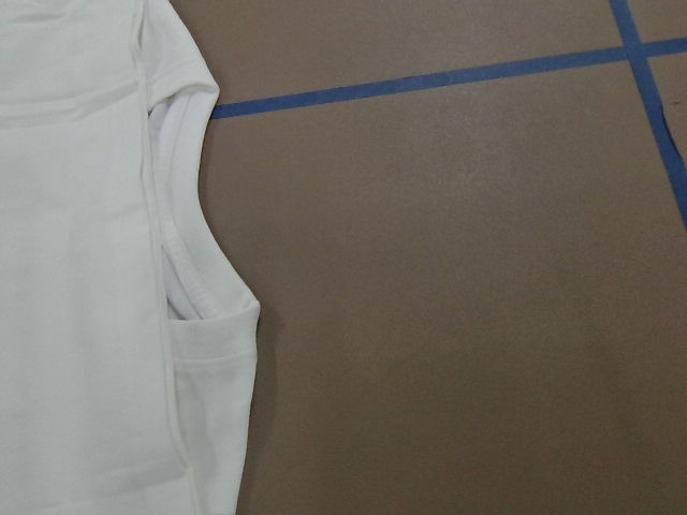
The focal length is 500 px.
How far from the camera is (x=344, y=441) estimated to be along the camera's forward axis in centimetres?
23.1

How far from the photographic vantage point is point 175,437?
23.3 cm

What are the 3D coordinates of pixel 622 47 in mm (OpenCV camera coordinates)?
(160, -120, 285)

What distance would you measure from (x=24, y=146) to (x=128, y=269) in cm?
12.1

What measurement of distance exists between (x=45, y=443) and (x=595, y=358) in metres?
0.27

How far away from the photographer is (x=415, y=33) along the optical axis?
1.010 feet

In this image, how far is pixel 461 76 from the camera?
0.29m

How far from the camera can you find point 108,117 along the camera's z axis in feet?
1.01

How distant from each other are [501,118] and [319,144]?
104mm

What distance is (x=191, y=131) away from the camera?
0.978 ft

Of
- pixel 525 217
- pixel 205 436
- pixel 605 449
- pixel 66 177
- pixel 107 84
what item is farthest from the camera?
pixel 107 84

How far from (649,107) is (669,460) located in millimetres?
181

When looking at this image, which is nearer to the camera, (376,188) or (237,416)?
(237,416)

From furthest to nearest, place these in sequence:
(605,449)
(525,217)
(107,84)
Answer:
(107,84)
(525,217)
(605,449)

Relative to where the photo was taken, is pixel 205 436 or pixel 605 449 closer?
pixel 605 449

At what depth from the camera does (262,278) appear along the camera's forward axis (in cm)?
26.4

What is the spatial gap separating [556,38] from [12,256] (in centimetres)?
34.1

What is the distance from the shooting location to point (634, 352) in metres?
0.23

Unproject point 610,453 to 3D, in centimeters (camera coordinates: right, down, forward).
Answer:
(11.6, 8.6, 21.6)

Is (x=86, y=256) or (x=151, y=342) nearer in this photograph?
(x=151, y=342)

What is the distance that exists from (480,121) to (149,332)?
212 mm

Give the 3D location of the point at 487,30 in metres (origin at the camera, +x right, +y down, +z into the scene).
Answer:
(0.087, -0.137, 0.301)

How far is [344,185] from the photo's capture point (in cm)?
27.7
